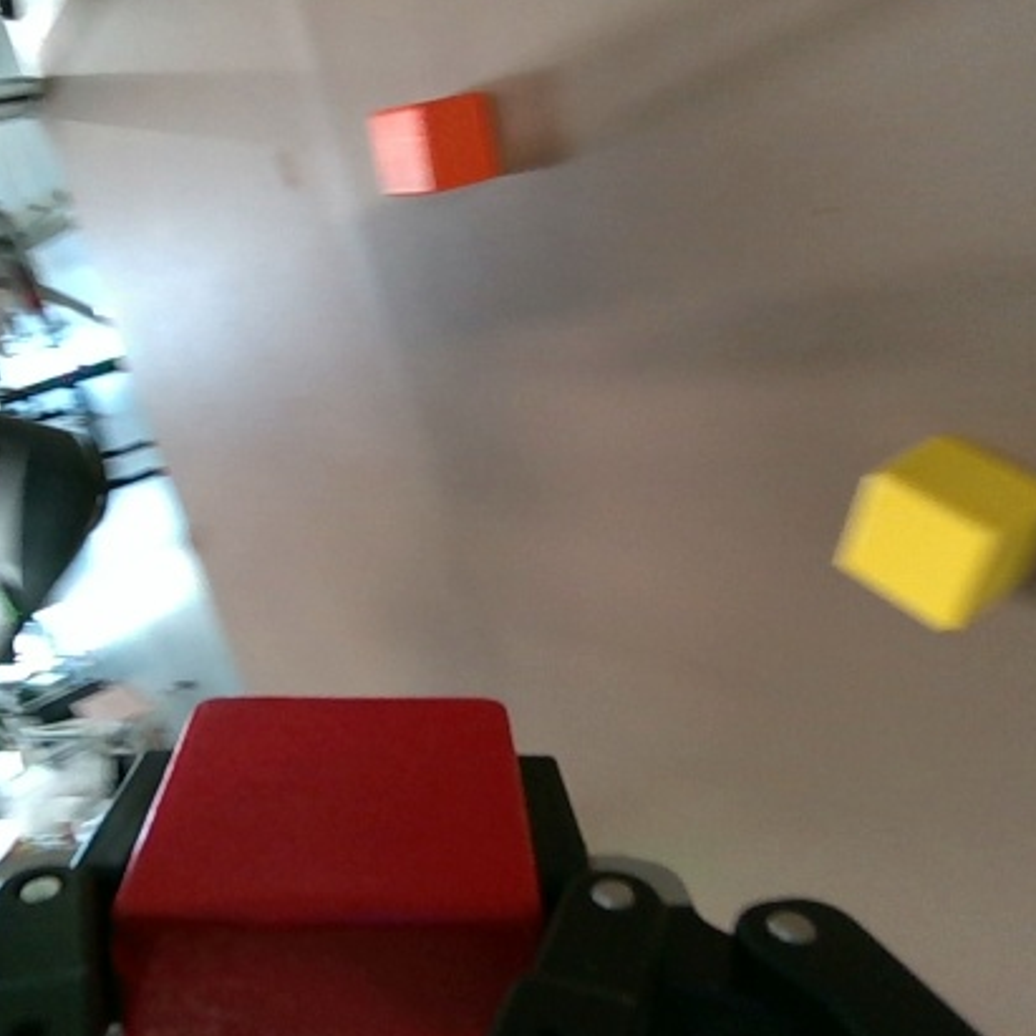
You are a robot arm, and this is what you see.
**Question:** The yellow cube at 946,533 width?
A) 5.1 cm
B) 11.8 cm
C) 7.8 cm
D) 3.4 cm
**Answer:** C) 7.8 cm

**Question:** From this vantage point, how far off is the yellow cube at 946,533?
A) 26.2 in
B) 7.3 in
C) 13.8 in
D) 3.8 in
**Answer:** C) 13.8 in

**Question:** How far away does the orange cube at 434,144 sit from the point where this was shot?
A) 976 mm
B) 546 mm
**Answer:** B) 546 mm

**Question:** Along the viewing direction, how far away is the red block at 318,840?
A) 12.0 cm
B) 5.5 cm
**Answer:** A) 12.0 cm

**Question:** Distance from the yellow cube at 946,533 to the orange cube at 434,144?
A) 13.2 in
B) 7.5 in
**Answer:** A) 13.2 in

